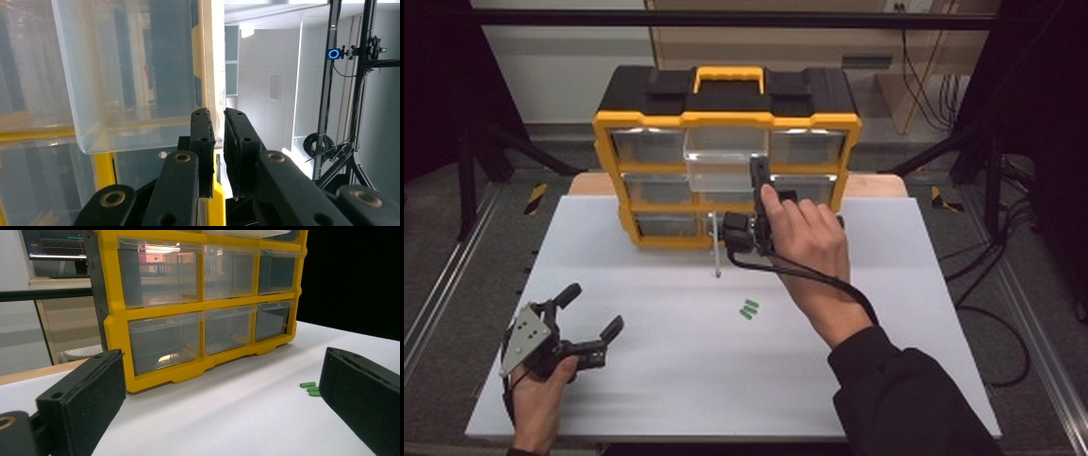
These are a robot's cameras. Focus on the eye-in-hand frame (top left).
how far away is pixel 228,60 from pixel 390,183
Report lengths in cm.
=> Around 176.7 centimeters, point to point.
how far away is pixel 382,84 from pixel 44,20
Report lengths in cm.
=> Around 213.8 centimeters, point to point.
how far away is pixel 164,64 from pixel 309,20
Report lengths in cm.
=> Around 195.2 centimeters, point to point.
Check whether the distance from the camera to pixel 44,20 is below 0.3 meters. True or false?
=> True.
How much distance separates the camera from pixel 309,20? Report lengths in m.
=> The camera is 1.701 meters from pixel 309,20.
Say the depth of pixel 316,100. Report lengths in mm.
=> It's roughly 1900 millimeters from the lens.
